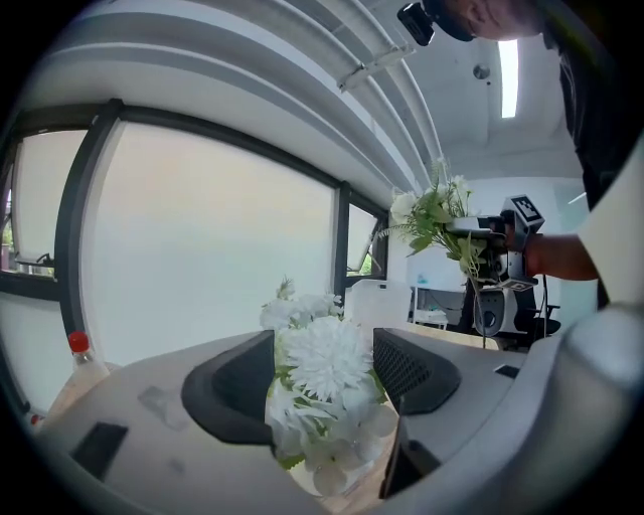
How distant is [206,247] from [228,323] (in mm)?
414

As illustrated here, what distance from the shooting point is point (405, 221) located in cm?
25.8

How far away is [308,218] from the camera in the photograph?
3.491 feet

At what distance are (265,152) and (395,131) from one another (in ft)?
2.752

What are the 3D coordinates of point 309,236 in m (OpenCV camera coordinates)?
(-0.105, -0.147, 1.078)

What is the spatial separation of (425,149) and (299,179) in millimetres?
1015

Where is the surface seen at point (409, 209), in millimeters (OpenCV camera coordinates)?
(151, -85, 243)

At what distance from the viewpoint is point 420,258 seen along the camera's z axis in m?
1.769

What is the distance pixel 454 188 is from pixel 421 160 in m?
1.153

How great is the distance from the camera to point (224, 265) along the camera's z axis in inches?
27.35

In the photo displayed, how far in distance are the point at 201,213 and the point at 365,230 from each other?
1551mm

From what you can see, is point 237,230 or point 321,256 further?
point 321,256

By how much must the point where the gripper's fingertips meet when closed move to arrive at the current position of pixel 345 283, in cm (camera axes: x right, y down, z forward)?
(17.1, 16.2, 112.9)

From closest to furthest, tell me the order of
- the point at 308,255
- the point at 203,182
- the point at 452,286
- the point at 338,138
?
the point at 203,182 < the point at 338,138 < the point at 308,255 < the point at 452,286

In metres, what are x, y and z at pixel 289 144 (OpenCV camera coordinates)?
(-0.204, -0.665, 0.759)

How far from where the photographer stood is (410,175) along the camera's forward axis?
1229 millimetres

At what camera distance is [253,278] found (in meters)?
0.803

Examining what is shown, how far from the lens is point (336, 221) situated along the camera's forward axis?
4.014 feet

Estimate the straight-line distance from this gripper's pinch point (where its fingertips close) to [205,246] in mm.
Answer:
784

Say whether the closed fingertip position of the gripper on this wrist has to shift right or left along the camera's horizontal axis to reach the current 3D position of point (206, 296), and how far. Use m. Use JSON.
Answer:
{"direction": "left", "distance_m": 0.589}

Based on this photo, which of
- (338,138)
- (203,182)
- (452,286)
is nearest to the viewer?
(203,182)

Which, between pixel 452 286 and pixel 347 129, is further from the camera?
pixel 452 286

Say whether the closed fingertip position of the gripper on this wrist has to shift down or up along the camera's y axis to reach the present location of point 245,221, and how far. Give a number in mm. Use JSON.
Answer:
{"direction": "up", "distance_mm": 247}

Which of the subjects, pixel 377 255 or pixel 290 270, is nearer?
pixel 290 270

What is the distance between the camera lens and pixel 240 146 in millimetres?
672

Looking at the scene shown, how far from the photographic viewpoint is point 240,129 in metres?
0.602

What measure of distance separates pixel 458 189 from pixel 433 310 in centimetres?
196.1
